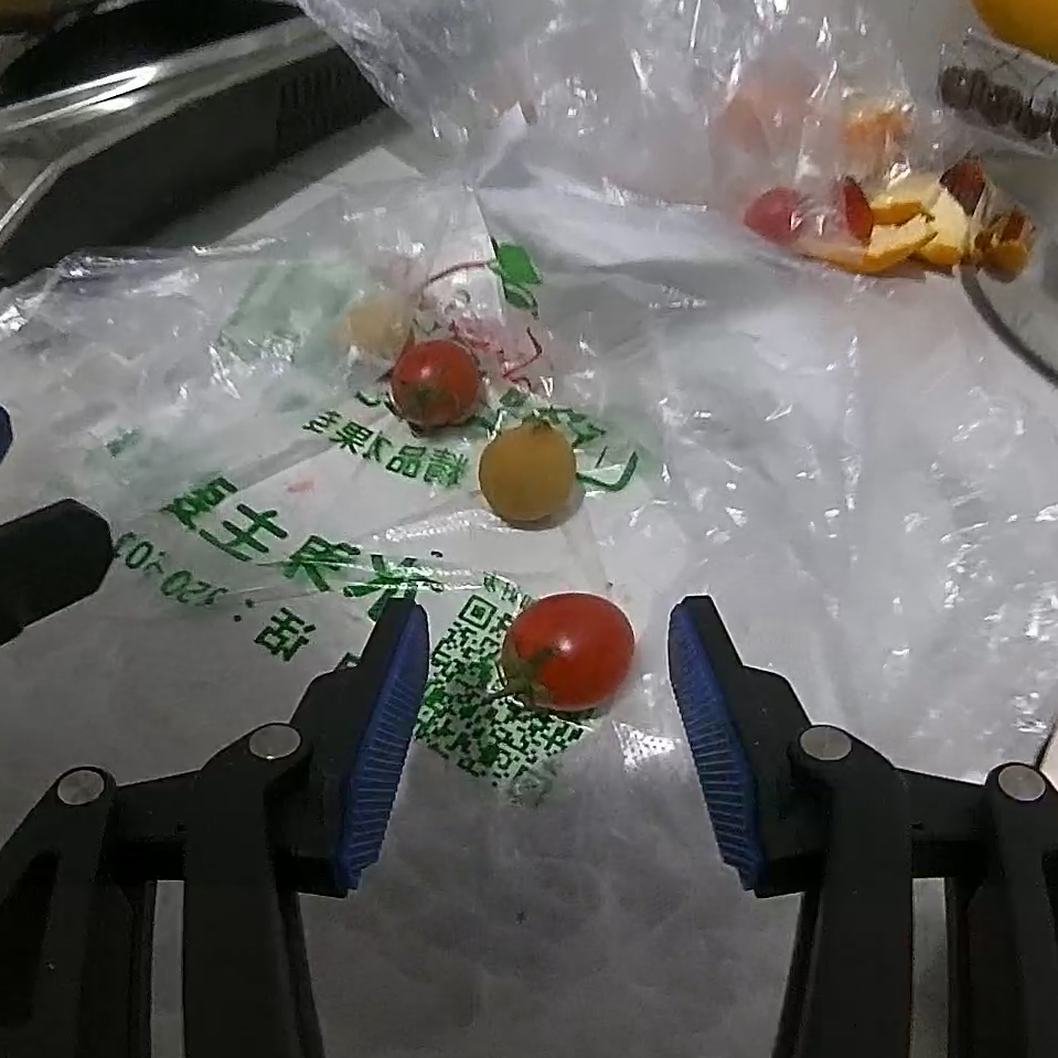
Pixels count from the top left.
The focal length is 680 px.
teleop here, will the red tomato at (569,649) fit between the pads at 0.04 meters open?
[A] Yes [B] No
A
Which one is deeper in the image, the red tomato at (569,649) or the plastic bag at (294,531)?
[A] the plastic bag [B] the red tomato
A
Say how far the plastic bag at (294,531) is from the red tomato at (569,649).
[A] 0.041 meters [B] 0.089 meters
B
